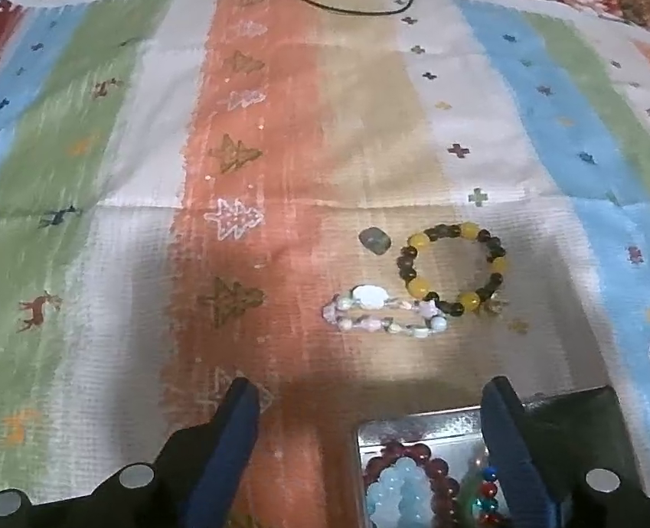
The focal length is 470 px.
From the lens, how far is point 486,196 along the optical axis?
0.361 meters

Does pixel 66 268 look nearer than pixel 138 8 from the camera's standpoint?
Yes

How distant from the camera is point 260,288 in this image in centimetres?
29.8

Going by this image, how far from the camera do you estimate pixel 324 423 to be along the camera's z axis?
25.2cm

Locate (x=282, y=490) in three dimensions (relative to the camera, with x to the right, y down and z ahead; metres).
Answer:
(-0.024, 0.118, 0.226)

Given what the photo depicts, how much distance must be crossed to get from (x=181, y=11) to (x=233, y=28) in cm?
8.5

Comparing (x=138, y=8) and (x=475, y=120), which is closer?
(x=475, y=120)

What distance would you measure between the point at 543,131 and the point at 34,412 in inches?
19.16

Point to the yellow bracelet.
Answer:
(455, 267)

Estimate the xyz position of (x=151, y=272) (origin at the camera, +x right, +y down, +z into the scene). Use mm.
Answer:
(-115, 5, 296)

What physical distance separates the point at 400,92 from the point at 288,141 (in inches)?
5.15

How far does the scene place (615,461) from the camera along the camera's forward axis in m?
0.198

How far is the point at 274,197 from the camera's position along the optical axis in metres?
0.344

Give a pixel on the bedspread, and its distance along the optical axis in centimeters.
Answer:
(93, 242), 30.5 centimeters

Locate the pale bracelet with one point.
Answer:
(388, 313)

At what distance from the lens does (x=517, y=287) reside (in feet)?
1.041

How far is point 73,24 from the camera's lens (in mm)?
483

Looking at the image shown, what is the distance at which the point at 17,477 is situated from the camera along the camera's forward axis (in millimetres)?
211

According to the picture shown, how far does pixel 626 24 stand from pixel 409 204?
26.83 inches
